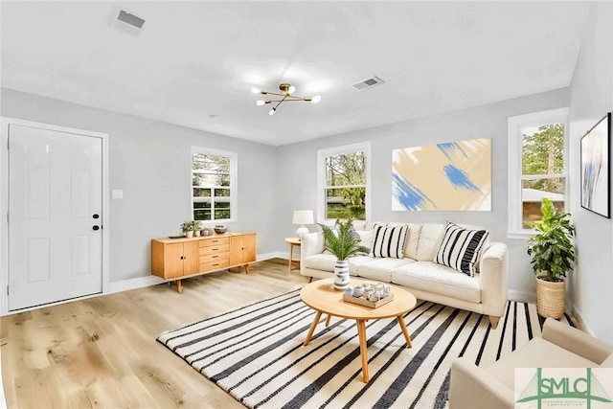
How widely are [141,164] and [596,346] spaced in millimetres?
4858

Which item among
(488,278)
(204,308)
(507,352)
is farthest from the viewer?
(204,308)

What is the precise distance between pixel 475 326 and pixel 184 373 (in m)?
2.59

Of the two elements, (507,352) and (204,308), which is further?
(204,308)

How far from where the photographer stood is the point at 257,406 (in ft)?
5.62

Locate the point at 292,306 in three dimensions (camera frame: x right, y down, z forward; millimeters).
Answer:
(-159, 1160, 3354)

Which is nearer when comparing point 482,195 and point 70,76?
point 70,76

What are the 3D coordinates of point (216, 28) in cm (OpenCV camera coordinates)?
(-64, -127, 211)

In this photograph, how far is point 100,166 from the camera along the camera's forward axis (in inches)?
151

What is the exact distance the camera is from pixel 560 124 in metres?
3.34

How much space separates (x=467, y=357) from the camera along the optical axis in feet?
7.46

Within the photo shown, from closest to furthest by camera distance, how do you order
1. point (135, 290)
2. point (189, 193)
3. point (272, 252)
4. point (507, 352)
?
1. point (507, 352)
2. point (135, 290)
3. point (189, 193)
4. point (272, 252)

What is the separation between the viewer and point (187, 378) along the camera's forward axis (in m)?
2.01

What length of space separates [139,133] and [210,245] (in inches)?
75.0

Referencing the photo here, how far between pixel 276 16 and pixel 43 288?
3905 mm

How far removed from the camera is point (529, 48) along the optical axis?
2.41 metres

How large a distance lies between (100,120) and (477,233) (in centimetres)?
481

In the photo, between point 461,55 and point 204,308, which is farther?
point 204,308

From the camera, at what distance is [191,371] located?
210 centimetres

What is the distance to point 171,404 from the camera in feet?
5.73

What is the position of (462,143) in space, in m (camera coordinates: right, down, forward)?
(2.06, -0.81, 3.88)

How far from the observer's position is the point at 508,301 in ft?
11.6

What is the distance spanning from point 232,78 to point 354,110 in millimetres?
1736
